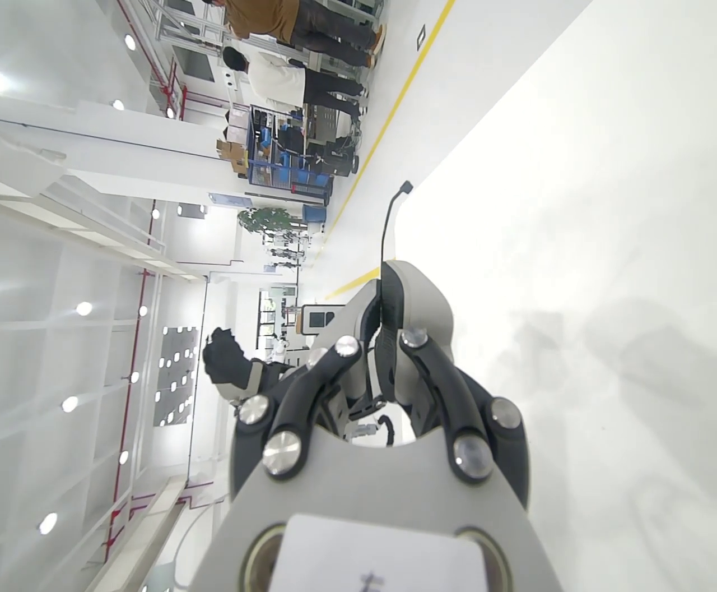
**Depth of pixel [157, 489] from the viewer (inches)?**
The camera is 208.4 in from pixel [157, 489].

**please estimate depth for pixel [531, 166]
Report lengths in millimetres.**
It's 276 mm away.

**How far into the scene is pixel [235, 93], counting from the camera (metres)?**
About 5.050 m from the camera.

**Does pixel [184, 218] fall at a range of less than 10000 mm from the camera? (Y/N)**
Y

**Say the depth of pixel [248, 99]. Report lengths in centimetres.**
Roughly 486.7 cm.

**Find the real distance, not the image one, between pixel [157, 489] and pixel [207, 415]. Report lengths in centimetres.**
Close to 161.5 cm.

